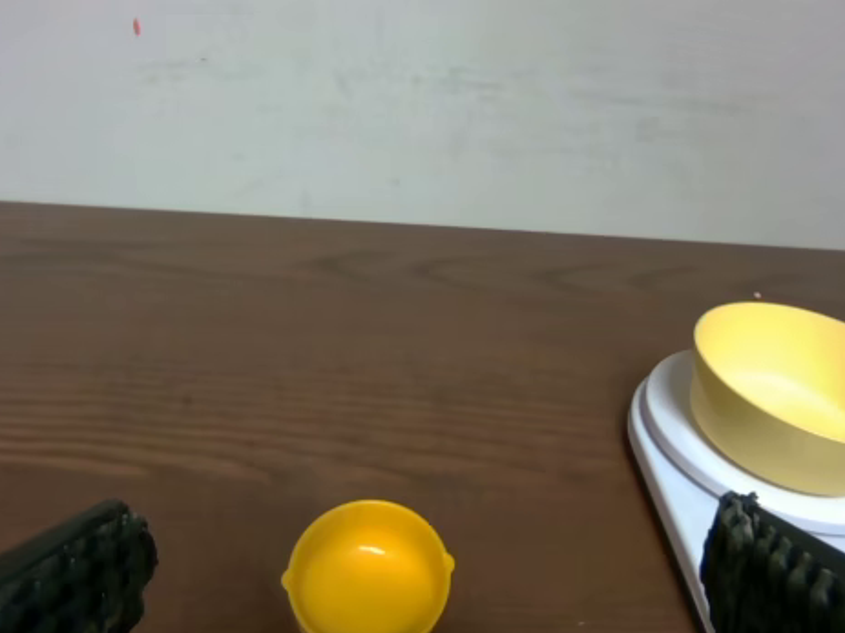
> Between the pale yellow-green bowl seen at (816,396) and the image centre, which has the larger pixel x-coordinate, the centre or the object?
The object.
> Sorting detections by x ascending, would the pale yellow-green bowl seen at (816,396) come before or after an object sitting exactly at the image centre?
After.
